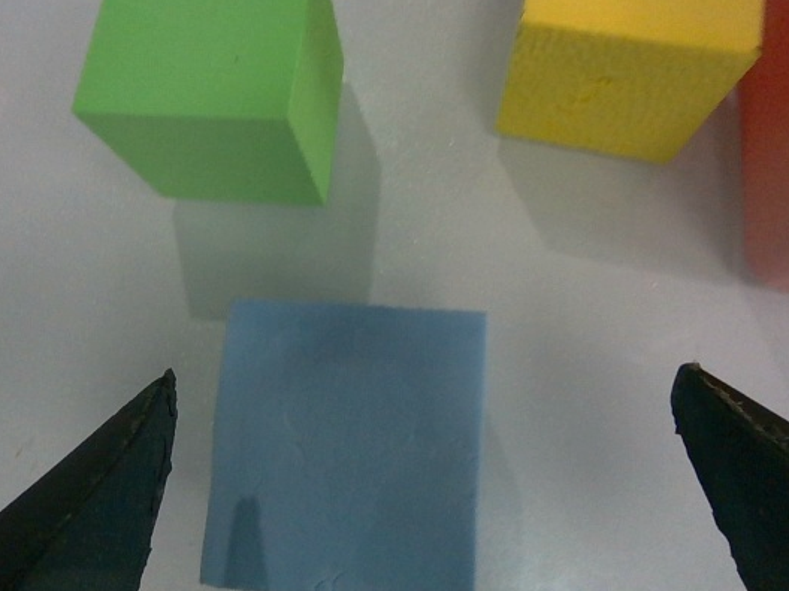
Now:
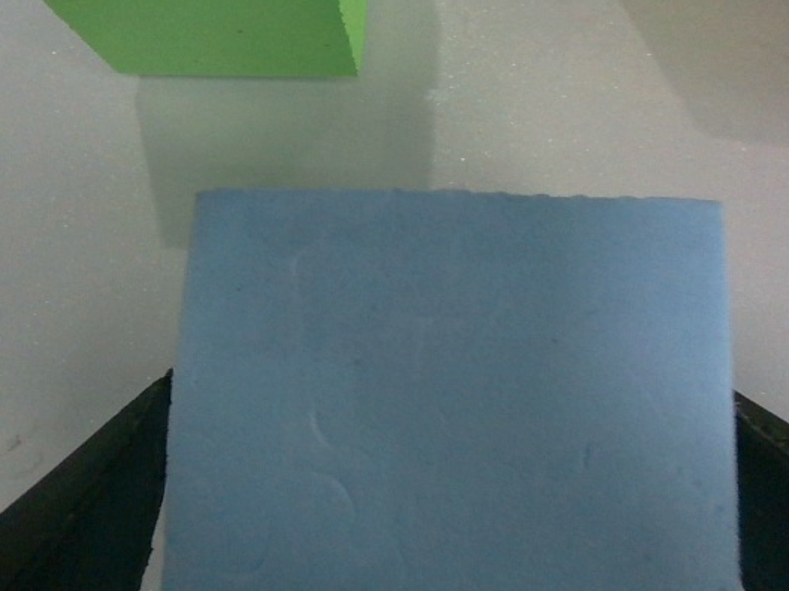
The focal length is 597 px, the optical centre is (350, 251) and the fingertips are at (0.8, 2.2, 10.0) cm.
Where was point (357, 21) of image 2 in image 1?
[324, 178]
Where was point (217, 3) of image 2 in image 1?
[234, 169]
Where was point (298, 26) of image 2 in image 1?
[284, 182]
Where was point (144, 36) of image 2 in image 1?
[185, 182]
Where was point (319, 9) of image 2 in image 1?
[298, 176]
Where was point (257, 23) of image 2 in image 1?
[259, 179]
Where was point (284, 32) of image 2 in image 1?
[276, 184]
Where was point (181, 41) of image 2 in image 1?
[209, 184]
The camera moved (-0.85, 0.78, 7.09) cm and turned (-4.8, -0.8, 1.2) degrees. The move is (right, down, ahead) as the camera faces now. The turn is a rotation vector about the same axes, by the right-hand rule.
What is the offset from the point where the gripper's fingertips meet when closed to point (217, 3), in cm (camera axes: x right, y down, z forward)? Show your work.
In image 1: (234, 169)
Lens distortion: small
Without the rotation = (234, 169) rotated by (4.8, 0.8, -1.2) degrees = (239, 120)
Disparity in y = 120 − 3 = 117 px
Pixels from centre = 120 − 251 = -131 px
Depth = (focal length × move down − pixels from centre × move ahead) ÷ disparity = (597 × 0.78 − (-131) × 7.09) ÷ 117 = (465.66 − (-928.79)) ÷ 117 = 1394.45 ÷ 117 = 11.9 cm
Right of the camera = (x − centre x) × depth ÷ focal length = (217 − 350) × 11.9 ÷ 597 = -2.7 cm
Down from the camera = (y − centre y) × depth ÷ focal length = (3 − 251) × 11.9 ÷ 597 = -4.9 cm
Offset = (right, down, depth) − fingertips = (-2.7, -4.9, 11.9) − (0.8, 2.2, 10.0) = (-3.5, -7.1, 1.9) cm
Between the fingers? no
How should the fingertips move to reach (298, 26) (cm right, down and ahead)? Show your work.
In image 1: (284, 182)
Lens distortion: small
Without the rotation = (284, 182) rotated by (4.8, 0.8, -1.2) degrees = (290, 132)
Disparity in y = 132 − 26 = 106 px
Pixels from centre = 132 − 251 = -119 px
Depth = (focal length × move down − pixels from centre × move ahead) ÷ disparity = (597 × 0.78 − (-119) × 7.09) ÷ 106 = (465.66 − (-843.71)) ÷ 106 = 1309.37 ÷ 106 = 12.4 cm
Right of the camera = (x − centre x) × depth ÷ focal length = (298 − 350) × 12.4 ÷ 597 = -1.1 cm
Down from the camera = (y − centre y) × depth ÷ focal length = (26 − 251) × 12.4 ÷ 597 = -4.7 cm
Offset = (right, down, depth) − fingertips = (-1.1, -4.7, 12.4) − (0.8, 2.2, 10.0) = (-1.9, -6.9, 2.4) cm
Between the fingers? no
